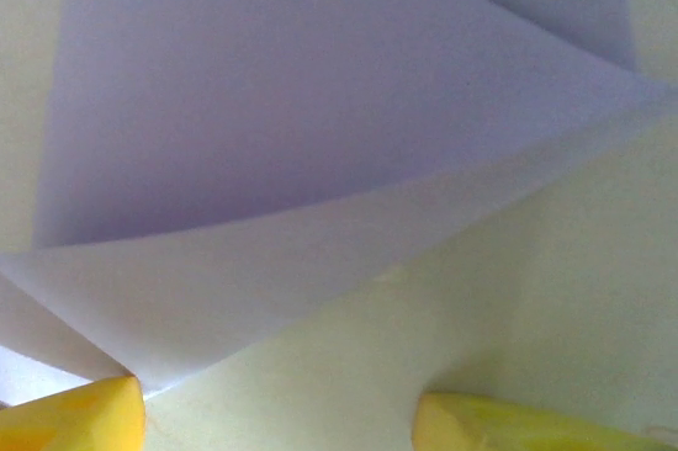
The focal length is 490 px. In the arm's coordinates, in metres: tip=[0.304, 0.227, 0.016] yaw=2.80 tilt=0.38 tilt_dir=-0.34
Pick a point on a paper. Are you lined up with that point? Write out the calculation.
Paper: pixel (301, 89)
Where the gripper would land: (296, 384)
Gap right in the picture ≈ 0.001 m
Gap up in the picture ≈ 0.059 m
Picture right, in the arm's axes = (cos(yaw), sin(yaw)) = (cos(2.80), sin(2.80)) = (-0.942, 0.335)
Picture up, in the arm's axes = (-sin(yaw), cos(yaw)) = (-0.335, -0.942)
Move = gap right × picture right + gap up × picture up = 0.001 × (-0.942, 0.335) + 0.059 × (-0.335, -0.942) = (-0.021, -0.055) m
Goal = tip + move = (0.304, 0.227) + (-0.021, -0.055) = (0.283, 0.172) m
Length of the move = √((-0.021)² + (-0.055)²) = 0.059 m
Lined up (within 0.02 m)? 0.059 ≥ 0.02, so no
